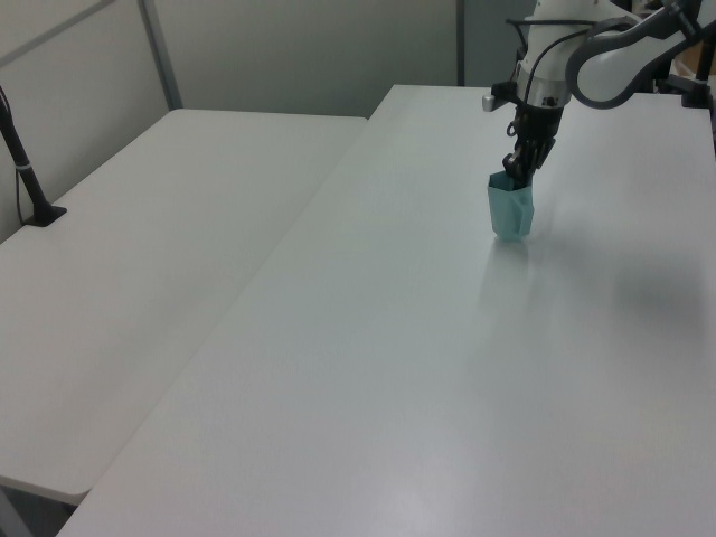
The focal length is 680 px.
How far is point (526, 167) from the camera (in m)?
1.187
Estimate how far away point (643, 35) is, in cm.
89.7
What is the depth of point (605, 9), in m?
0.990
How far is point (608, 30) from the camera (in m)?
0.962
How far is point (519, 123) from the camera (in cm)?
113.3
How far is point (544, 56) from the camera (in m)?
1.038
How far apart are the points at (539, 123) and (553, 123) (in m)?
0.023
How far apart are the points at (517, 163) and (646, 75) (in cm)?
26.7
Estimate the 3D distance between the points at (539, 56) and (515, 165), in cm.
18.4
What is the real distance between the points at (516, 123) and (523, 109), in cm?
3.3
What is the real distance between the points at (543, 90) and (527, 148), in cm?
11.2
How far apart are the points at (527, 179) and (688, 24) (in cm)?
40.2
